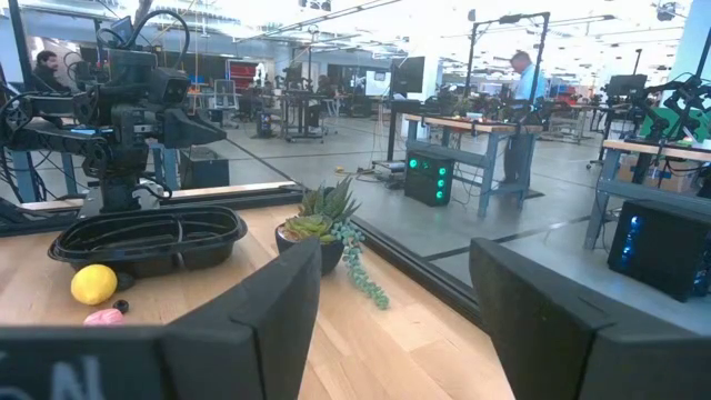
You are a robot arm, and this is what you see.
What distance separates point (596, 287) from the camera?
6.9 feet.
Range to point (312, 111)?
15.5 feet.
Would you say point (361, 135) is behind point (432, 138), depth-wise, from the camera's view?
Yes.
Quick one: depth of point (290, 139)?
15.1 feet.
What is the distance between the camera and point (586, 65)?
14.2 feet.
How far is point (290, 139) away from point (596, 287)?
11.7 feet.
